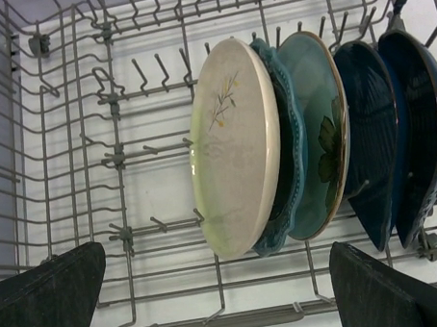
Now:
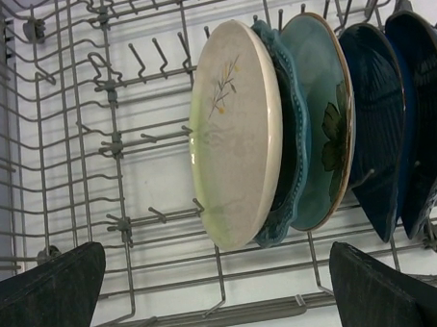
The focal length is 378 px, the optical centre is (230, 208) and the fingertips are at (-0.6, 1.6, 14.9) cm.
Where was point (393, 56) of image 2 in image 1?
[385, 72]
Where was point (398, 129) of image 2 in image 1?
[392, 142]
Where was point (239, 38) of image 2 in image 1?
[238, 55]
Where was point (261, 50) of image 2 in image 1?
[259, 66]
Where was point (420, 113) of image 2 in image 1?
[412, 126]
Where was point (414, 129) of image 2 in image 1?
[406, 142]
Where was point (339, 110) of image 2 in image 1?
[334, 123]
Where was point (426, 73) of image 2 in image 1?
[418, 88]
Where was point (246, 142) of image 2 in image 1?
[245, 154]
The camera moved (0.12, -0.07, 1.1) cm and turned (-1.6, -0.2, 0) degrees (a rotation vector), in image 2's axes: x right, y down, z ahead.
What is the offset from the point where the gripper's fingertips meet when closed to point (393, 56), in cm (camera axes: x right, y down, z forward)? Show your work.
Same point in image 1: (385, 72)
Lens distortion: small
Corrected for the turn = (385, 72) rotated by (1.6, 0.2, 0) degrees = (388, 60)
Parallax in x = 388 - 393 = -5 px, too small to triangulate
Depth ≈ 30.3 cm
Right of the camera ≈ 13.3 cm
Down from the camera ≈ -12.4 cm
From the fingertips = (right, down, depth) - fingertips = (13.3, -12.4, 30.3) - (-0.6, 1.6, 14.9) = (13.9, -14.0, 15.4) cm
Would the fingertips close on that exact spot? no
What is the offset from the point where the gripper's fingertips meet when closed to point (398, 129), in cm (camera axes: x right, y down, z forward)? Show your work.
Same point in image 1: (392, 142)
Lens distortion: small
Corrected for the turn = (392, 142) rotated by (1.6, 0.2, 0) degrees = (394, 131)
Parallax in x = 394 - 398 = -4 px, too small to triangulate
Depth ≈ 30.9 cm
Right of the camera ≈ 14.0 cm
Down from the camera ≈ -6.6 cm
From the fingertips = (right, down, depth) - fingertips = (14.0, -6.6, 30.9) - (-0.6, 1.6, 14.9) = (14.6, -8.2, 16.0) cm
Would the fingertips close on that exact spot? no
